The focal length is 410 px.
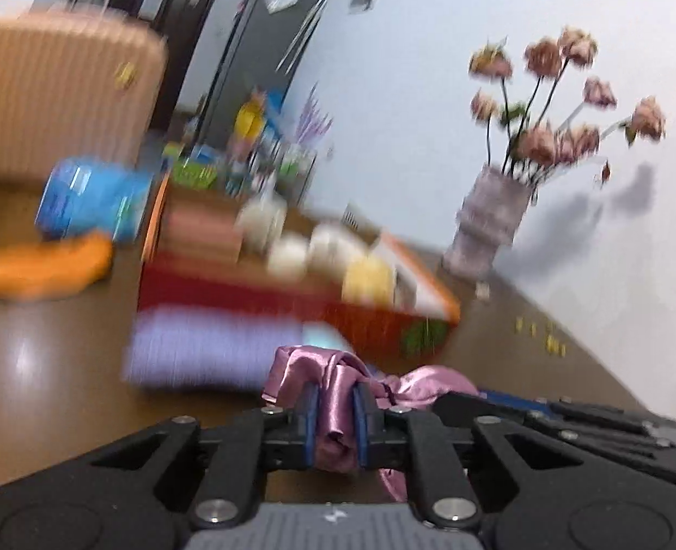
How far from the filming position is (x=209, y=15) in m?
3.728

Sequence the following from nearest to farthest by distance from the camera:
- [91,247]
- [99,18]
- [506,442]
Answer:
[506,442]
[91,247]
[99,18]

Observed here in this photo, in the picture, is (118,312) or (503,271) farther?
(503,271)

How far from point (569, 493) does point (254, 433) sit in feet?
0.221

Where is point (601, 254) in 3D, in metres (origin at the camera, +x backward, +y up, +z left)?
(-0.765, 0.052, -0.581)

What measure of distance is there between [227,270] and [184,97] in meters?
4.503

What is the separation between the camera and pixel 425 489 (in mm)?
62

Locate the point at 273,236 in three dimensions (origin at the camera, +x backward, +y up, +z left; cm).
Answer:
(-49.7, 4.7, 7.9)

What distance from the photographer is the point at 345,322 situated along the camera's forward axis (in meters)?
0.377

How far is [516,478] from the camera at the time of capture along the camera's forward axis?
0.060 meters

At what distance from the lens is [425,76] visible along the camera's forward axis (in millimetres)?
1446

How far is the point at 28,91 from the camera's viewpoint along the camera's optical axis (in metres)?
0.373

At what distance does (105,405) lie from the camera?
23.1 cm

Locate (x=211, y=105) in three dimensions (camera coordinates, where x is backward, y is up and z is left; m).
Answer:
(-2.812, 1.298, 0.958)

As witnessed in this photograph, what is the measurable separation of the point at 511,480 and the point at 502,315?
0.706 m

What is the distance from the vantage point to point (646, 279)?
65.9 cm

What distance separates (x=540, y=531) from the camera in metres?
0.048

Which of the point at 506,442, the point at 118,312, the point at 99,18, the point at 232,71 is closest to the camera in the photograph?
the point at 506,442

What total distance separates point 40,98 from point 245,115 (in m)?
2.423

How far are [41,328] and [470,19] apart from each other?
5.154 ft

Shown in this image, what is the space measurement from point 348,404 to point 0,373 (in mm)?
247

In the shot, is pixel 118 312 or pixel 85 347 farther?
pixel 118 312

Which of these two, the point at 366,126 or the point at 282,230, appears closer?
the point at 282,230
